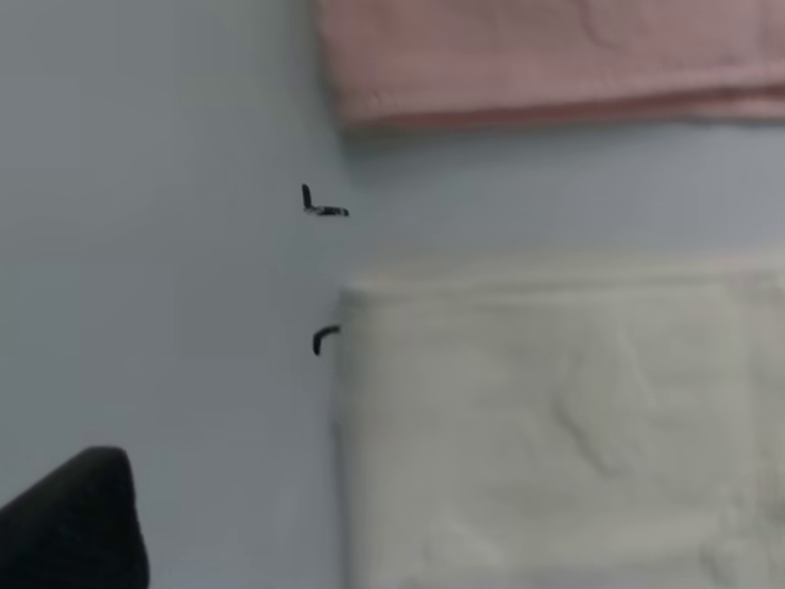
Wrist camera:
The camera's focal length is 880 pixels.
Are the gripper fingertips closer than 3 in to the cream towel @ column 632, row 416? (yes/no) no
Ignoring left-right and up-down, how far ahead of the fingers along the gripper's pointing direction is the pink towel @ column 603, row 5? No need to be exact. 5 in
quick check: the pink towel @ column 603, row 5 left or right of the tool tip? right
